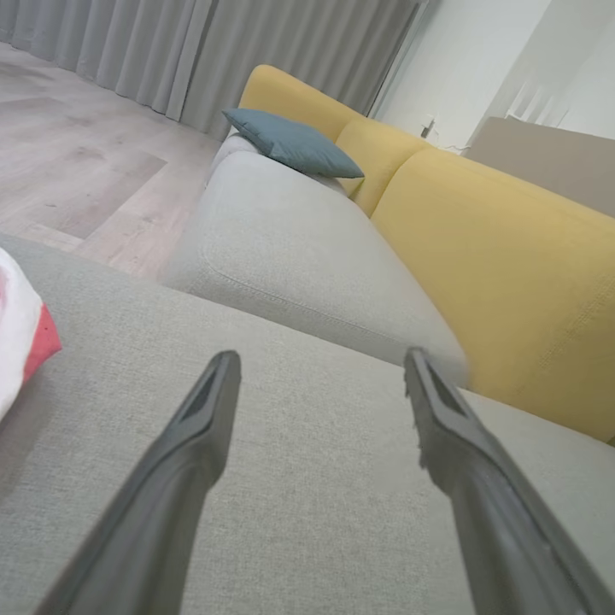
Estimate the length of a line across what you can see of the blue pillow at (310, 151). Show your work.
True span ≈ 66.4 cm
Edge pixels: (223, 112), (363, 175)
Span in the image = √((363 - 223)² + (175 - 112)²) = 154 px
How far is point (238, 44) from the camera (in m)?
3.182
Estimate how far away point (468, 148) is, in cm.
180.3
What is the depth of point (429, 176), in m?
1.350
